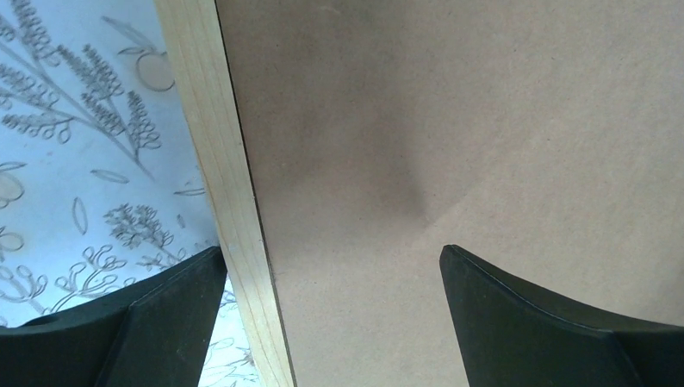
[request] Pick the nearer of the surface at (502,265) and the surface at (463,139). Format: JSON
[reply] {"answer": "surface at (463,139)"}
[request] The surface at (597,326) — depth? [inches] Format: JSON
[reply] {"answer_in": 2.6}
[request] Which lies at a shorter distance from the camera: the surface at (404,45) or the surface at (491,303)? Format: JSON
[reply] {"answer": "surface at (491,303)"}
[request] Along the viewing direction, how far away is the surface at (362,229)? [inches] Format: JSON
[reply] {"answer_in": 6.4}
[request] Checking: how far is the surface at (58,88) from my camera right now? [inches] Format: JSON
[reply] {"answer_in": 4.3}
